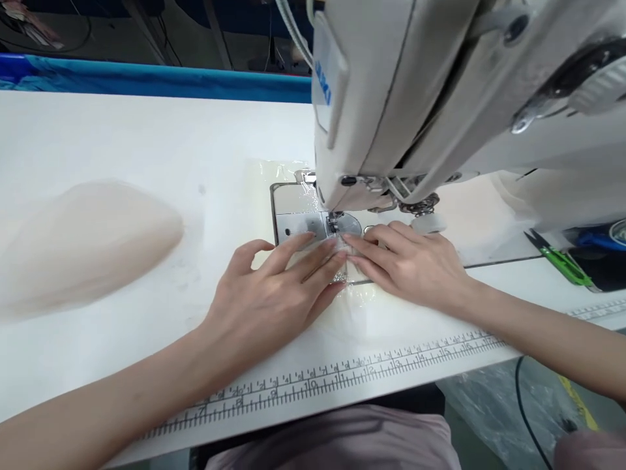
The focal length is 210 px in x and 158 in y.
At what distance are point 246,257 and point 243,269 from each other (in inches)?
0.52

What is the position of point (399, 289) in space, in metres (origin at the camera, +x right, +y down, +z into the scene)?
(0.080, 0.068, 0.185)

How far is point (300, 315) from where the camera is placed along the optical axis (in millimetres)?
163

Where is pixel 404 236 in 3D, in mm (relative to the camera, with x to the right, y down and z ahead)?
(85, 2, 184)

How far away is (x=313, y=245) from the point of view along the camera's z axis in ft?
0.757

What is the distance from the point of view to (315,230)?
0.248 metres

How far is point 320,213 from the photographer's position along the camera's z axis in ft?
0.844

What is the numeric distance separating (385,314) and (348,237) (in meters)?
0.112

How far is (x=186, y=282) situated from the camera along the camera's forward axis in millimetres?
218

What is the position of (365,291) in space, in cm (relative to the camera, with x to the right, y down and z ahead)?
(5.5, 7.9, 21.3)

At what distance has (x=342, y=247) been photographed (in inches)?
9.32

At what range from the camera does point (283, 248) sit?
0.181 meters

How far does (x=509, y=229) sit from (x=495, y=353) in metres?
0.194

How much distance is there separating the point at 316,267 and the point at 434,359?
16.1cm

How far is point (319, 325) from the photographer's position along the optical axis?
19.8 cm

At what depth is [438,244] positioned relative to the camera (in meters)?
0.183
